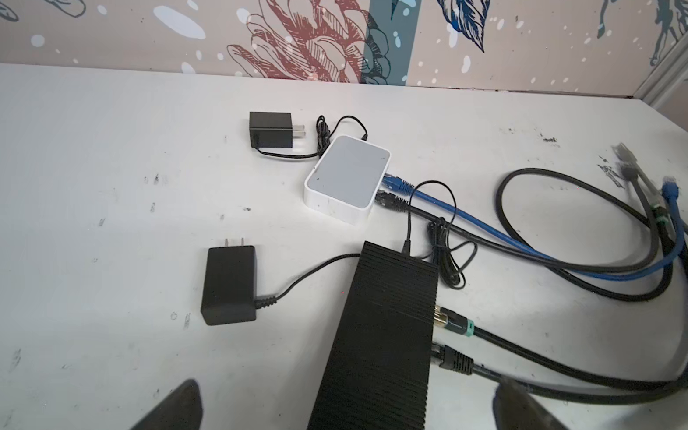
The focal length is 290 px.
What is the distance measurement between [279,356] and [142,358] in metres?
0.090

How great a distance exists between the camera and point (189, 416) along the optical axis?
3.43 inches

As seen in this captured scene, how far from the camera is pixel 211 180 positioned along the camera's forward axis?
0.308m

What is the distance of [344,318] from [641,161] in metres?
0.547

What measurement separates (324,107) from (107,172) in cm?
26.9

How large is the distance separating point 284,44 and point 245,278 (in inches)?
15.61

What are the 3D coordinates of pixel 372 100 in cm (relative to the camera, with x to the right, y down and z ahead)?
(4.4, -16.5, 46.3)

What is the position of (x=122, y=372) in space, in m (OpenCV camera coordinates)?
(-0.143, 0.095, 0.189)

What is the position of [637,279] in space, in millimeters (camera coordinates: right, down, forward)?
(304, 62, 302)

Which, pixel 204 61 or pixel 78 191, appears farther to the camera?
pixel 204 61

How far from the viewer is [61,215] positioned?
257 mm

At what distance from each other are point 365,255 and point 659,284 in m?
0.308

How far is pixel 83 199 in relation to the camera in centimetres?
27.1

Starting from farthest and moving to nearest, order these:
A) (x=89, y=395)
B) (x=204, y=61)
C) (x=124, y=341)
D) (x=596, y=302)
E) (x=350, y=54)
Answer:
(x=350, y=54), (x=204, y=61), (x=596, y=302), (x=124, y=341), (x=89, y=395)

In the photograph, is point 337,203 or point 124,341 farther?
point 337,203

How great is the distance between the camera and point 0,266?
222 mm

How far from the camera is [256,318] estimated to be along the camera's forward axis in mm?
223

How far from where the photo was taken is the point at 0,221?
24.5 centimetres

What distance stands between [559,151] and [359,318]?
42.5cm

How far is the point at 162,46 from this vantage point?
1.464ft

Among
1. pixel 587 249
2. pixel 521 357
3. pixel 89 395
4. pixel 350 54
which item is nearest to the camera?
pixel 89 395

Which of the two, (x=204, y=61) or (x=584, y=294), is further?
(x=204, y=61)

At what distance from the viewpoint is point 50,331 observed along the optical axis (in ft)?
0.650
